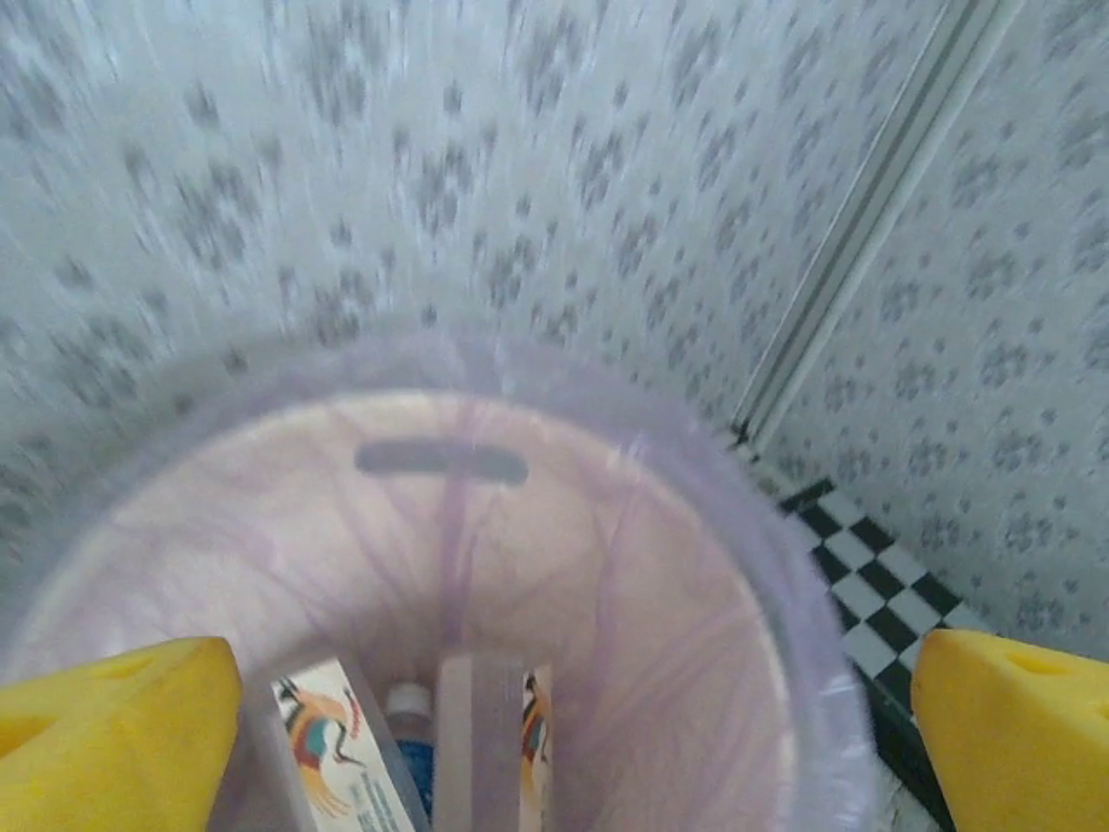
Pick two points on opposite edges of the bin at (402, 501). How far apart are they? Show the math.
Actual size ≈ 28.8 cm
Opposite edges: (118, 469), (848, 670)
Size in the image = √((848 - 118)² + (670 - 469)²) = 757 px
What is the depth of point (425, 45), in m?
0.307
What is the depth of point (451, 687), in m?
0.411
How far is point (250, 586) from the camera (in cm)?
33.7
